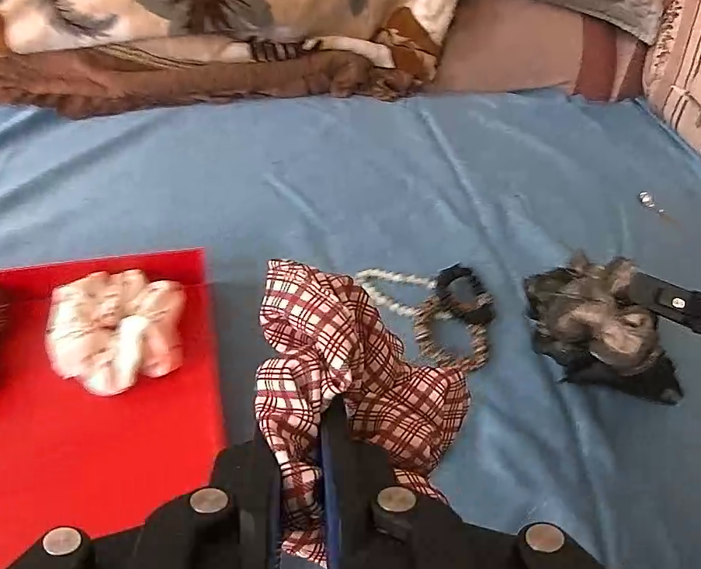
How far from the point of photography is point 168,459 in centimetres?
24.2

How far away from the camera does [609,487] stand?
0.850 ft

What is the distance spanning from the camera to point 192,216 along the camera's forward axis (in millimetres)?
379

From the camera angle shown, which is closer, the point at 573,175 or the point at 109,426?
the point at 109,426

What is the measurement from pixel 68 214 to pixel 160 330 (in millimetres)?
186

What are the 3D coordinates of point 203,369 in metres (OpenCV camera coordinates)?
(-0.092, 0.053, 0.285)

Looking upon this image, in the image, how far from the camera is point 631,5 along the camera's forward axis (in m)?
0.526

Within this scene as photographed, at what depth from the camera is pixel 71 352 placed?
0.245 m

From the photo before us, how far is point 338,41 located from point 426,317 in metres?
0.360

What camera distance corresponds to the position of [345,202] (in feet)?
1.347

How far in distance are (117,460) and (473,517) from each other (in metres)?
0.207

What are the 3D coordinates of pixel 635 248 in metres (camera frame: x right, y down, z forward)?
(0.290, -0.035, 0.421)

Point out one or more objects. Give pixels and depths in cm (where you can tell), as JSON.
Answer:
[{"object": "black bead bracelet", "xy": [466, 294]}, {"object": "brown beaded bracelet", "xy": [451, 341]}, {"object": "blue sheet", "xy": [230, 197], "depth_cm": 39.9}, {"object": "pearl bracelet", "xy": [389, 290]}, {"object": "red tray", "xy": [36, 461], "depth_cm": 22.1}, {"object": "white scrunchie", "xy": [117, 333], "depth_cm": 25.9}]

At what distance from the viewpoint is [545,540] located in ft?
0.214

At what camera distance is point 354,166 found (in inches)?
17.63

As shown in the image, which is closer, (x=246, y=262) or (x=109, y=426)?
(x=109, y=426)

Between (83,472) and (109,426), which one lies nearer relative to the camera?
(83,472)

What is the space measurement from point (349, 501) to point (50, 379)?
265 mm
